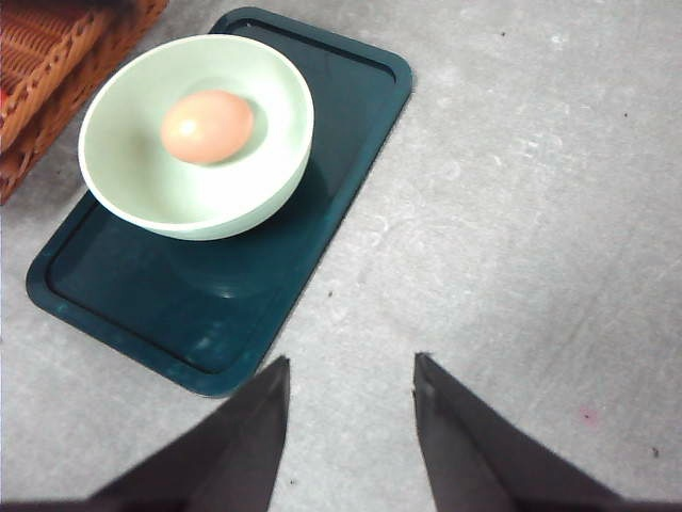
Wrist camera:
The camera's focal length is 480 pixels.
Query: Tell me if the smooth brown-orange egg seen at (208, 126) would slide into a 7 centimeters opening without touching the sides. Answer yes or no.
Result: Yes
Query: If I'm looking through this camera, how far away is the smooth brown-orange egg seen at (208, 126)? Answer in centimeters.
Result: 29.9 centimeters
